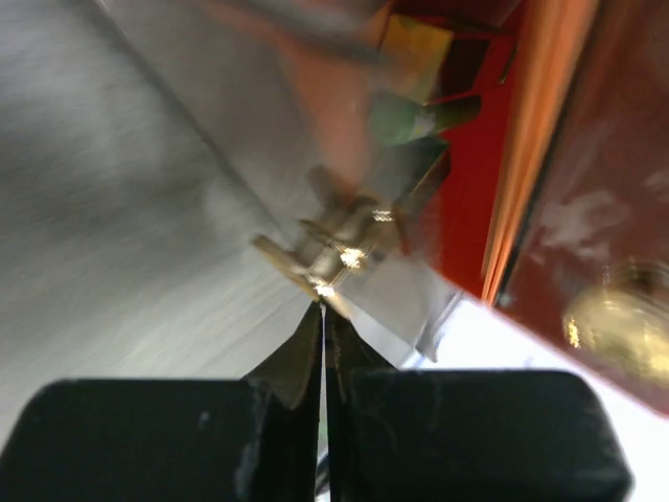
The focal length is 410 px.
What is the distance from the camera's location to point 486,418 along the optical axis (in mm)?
33

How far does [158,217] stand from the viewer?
0.118m

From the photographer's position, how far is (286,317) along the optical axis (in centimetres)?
21.1

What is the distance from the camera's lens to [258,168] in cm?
13.9

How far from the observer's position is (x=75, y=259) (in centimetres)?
10.5

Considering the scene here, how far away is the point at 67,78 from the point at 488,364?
0.746 m

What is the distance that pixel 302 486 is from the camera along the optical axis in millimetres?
66

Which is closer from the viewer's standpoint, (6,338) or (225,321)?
(6,338)

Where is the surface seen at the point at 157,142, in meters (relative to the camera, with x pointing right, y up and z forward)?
(-0.046, 0.028, 0.105)

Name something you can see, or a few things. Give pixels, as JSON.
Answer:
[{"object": "small gold knob", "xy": [332, 250]}, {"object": "green tube", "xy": [402, 117]}]

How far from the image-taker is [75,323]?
0.376 feet

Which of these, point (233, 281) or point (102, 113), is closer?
point (102, 113)

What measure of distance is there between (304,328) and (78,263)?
0.061 m

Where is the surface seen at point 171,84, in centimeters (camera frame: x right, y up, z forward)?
(-4.0, 4.2, 10.0)

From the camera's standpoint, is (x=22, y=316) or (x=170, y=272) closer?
(x=22, y=316)

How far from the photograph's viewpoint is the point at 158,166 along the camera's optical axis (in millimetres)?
109

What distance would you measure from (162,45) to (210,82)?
1.6 centimetres

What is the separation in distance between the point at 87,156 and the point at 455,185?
15.0 centimetres
